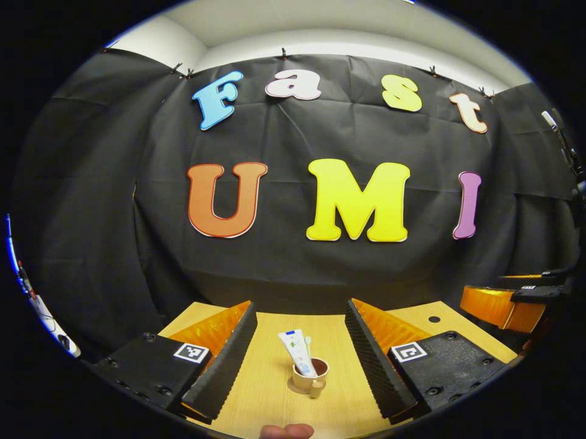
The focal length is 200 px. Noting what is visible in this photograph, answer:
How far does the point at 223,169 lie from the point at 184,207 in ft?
0.717

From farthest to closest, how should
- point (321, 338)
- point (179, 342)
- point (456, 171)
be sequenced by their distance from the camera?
point (456, 171)
point (321, 338)
point (179, 342)

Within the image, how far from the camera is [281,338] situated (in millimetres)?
329

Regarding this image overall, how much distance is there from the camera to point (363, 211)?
598mm

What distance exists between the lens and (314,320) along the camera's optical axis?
57.8cm

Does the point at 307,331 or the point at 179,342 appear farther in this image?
the point at 307,331

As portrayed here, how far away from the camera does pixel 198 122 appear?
0.667m

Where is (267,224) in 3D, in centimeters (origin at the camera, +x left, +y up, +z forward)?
(8.6, -1.9, 63.6)

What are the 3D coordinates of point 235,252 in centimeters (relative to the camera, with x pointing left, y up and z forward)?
(19.4, -12.4, 62.5)

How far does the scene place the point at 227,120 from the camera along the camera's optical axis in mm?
664

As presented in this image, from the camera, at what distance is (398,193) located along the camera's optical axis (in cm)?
57.8

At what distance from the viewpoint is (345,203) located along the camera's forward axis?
606 mm

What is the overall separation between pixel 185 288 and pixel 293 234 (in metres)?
0.497

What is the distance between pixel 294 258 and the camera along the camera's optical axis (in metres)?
0.616

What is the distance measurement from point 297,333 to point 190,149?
0.796m

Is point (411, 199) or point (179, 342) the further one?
point (411, 199)

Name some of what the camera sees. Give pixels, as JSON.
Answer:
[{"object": "desk", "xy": [276, 396]}, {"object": "cup", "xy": [309, 376]}]

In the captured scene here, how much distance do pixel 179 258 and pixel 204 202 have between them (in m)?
0.259
